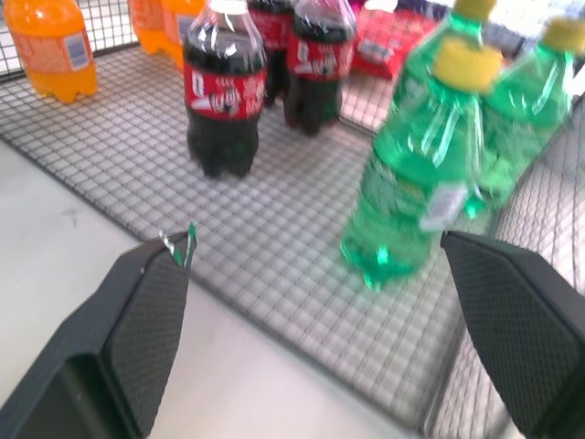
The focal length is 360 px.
Locate a green bottle with one point. (x=407, y=192)
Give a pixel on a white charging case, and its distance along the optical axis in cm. I can't find the white charging case in this picture.
